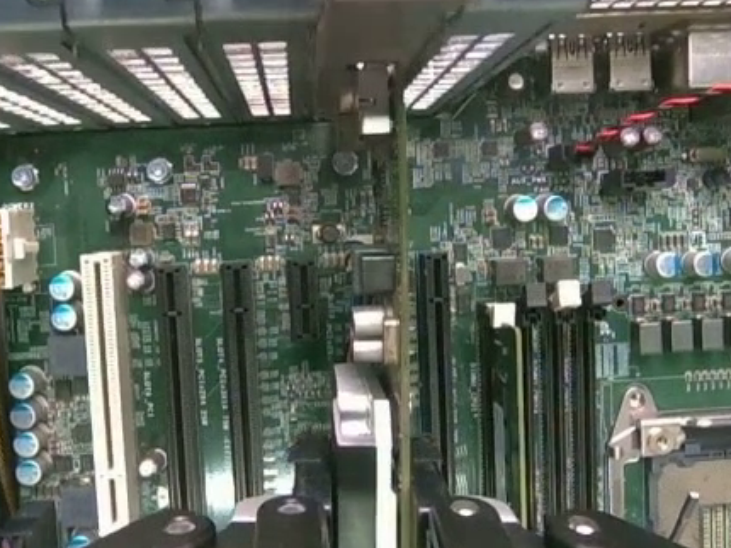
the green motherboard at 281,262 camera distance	0.21 metres
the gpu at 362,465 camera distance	0.14 metres
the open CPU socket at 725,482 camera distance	0.23 metres
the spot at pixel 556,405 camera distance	0.22 metres
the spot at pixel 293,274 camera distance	0.21 metres
